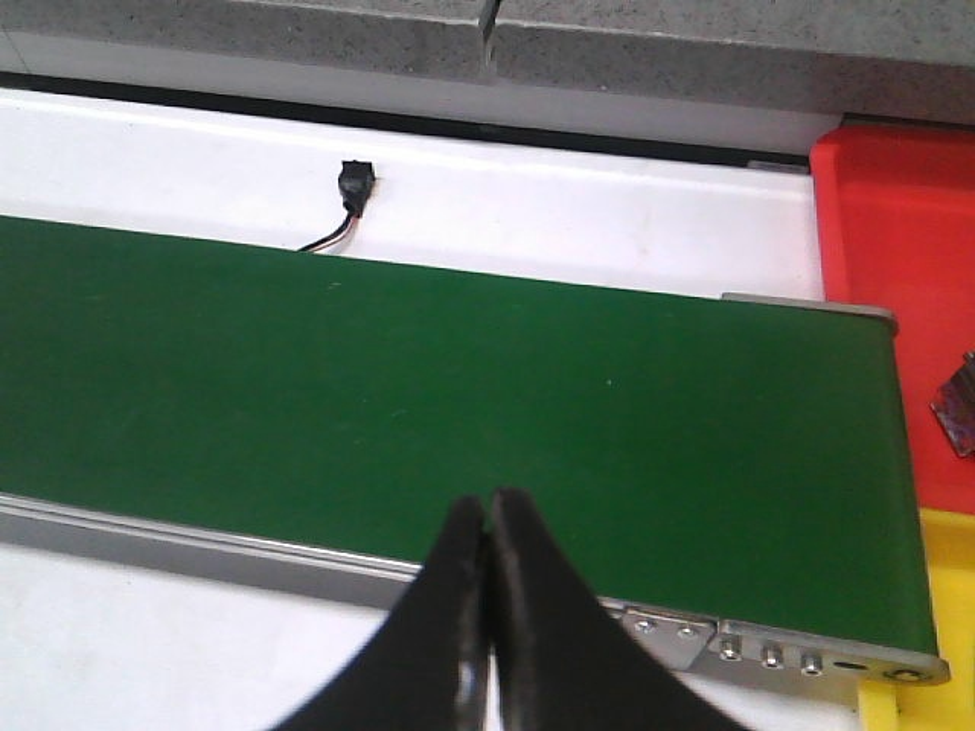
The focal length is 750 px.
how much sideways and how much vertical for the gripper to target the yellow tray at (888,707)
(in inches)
Right 6.0 inches / down 6.3 inches
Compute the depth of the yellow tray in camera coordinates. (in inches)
11.4 inches
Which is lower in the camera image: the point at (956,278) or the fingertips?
The fingertips
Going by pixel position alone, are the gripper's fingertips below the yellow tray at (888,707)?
No
